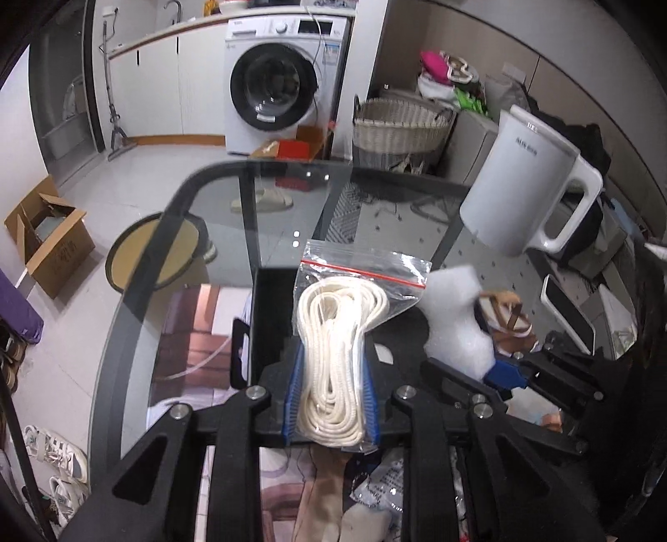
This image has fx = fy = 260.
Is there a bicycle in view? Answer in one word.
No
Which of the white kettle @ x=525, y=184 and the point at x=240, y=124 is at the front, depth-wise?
white kettle @ x=525, y=184
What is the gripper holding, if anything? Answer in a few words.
A clear zip bag of white cord
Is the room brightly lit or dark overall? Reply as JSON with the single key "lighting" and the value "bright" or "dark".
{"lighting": "bright"}
